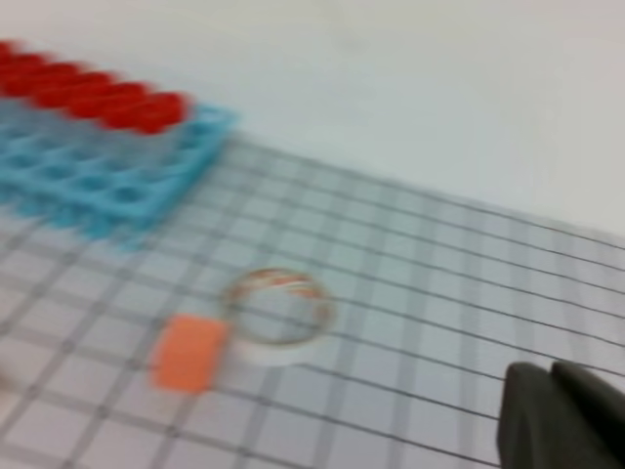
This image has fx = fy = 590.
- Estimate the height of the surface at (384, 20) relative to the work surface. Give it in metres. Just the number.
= 0.168
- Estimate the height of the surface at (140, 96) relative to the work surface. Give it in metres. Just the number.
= 0.096
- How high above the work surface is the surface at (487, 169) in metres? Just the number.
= 0.043
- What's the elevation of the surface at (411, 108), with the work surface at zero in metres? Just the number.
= 0.089
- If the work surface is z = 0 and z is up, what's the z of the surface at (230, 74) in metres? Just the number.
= 0.073
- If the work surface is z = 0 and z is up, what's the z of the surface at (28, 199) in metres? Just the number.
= 0.019
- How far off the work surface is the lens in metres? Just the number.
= 0.338
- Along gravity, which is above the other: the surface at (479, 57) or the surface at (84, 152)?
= surface at (479, 57)
